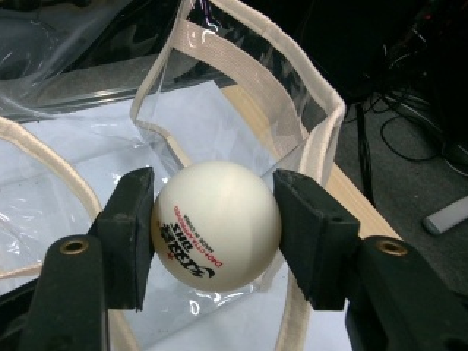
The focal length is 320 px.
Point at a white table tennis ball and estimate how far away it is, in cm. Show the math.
Pixel: (215, 223)
Edge pixels: (216, 161), (216, 291)
Span in pixels = 291 - 161 = 130 px
Real span ≈ 3.7 cm
Depth = focal length · real span / span in pixels = 320 · 3.7 / 130 = 9.1 cm
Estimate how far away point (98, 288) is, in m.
0.057
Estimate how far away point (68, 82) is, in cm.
26.2
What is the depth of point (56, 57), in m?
0.235
